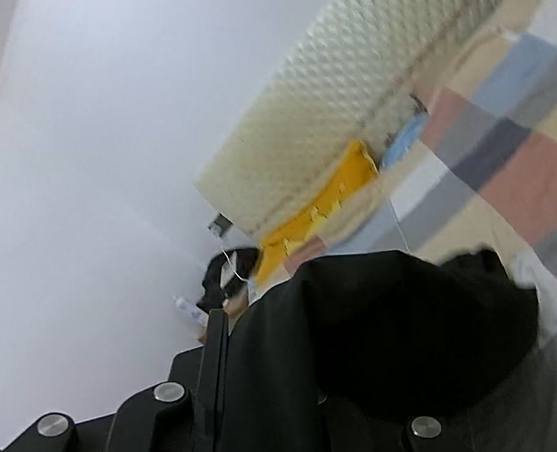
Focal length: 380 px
The picture puts point (128,81) at a depth of 1.59 m.
Relative to the camera, point (372,27) sits at a depth of 1.14 m.
Looking through the camera, point (186,326) is about 1.80 m away.
Along the camera's viewing axis, point (242,140) is 1.52 m out.
Seen from the camera, point (143,111) lies at a depth of 1.66 m.
The depth at point (97,30) is 1.47 m.
From the viewpoint of this photo, point (22,35) is 1.52 m away.
